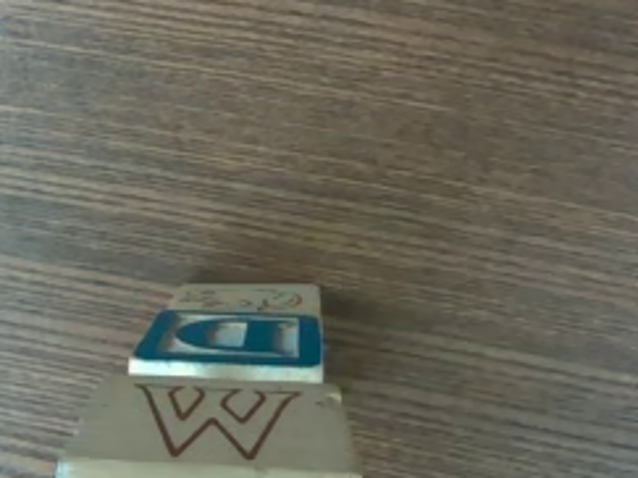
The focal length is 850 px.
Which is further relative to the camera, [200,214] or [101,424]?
[200,214]

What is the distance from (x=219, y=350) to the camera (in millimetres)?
137

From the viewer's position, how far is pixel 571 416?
0.641ft

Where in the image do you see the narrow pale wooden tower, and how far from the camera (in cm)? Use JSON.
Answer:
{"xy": [216, 434], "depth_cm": 8.8}

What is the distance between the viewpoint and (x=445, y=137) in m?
0.184

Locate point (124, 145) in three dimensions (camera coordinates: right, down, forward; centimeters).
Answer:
(-4.3, -2.0, 18.2)

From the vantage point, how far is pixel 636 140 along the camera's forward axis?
0.608 feet

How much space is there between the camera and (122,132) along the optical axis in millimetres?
181

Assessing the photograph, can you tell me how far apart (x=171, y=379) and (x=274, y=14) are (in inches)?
3.96

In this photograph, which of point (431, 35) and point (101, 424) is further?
point (431, 35)

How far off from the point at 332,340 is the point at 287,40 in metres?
0.066

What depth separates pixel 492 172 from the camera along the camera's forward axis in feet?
0.609

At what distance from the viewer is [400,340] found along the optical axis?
0.191m

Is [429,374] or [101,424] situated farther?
[429,374]

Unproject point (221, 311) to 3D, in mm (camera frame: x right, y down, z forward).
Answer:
(-19, 14, 163)

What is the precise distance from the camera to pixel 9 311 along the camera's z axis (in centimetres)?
18.7

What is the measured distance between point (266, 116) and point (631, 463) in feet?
0.362
